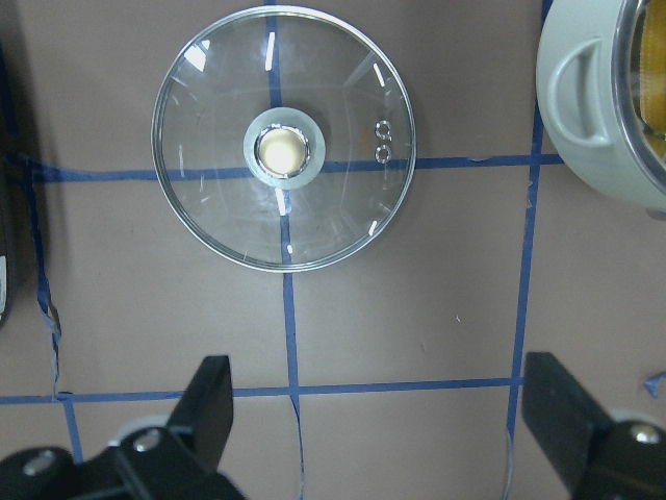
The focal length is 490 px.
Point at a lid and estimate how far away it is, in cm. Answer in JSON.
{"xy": [285, 143], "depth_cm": 37.8}
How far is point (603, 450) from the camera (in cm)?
9.9
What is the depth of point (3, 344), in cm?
49.2
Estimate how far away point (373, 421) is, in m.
0.534
